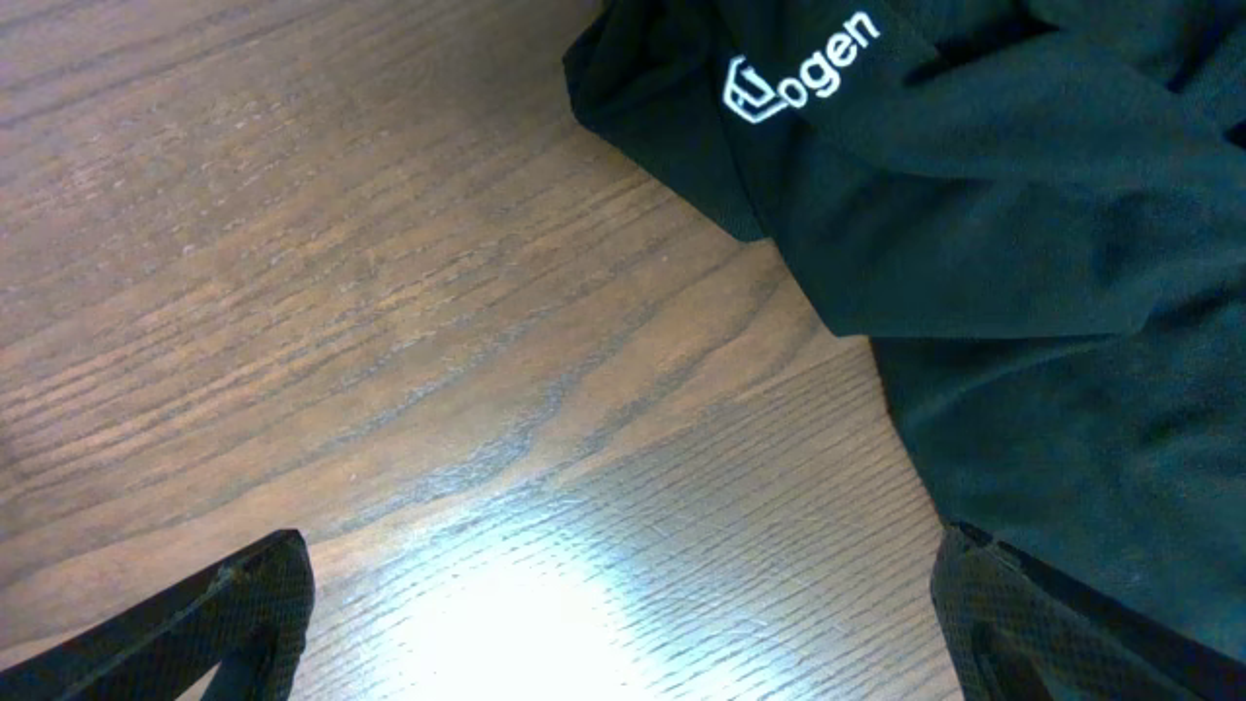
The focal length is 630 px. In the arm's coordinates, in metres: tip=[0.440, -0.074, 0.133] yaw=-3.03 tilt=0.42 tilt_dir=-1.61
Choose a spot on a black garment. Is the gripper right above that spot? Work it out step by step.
Black garment: pixel (1013, 232)
Spot straight below the gripper: (591, 436)
Error right in the picture ≈ 0.138 m
Error up in the picture ≈ 0.073 m
Picture right, in the arm's axes = (cos(yaw), sin(yaw)) = (cos(-3.03), sin(-3.03)) = (-0.994, -0.111)
Picture up, in the arm's axes = (-sin(yaw), cos(yaw)) = (0.111, -0.994)
Move = error right · picture right + error up · picture up = 0.138 · (-0.994, -0.111) + 0.073 · (0.111, -0.994) = (-0.129, -0.088) m
New position = tip + move = (0.440, -0.074) + (-0.129, -0.088) = (0.311, -0.162) m
Distance to move = √((-0.129)² + (-0.088)²) = 0.156 m
Lined up (within 0.02 m)? 0.156 ≥ 0.02, so no
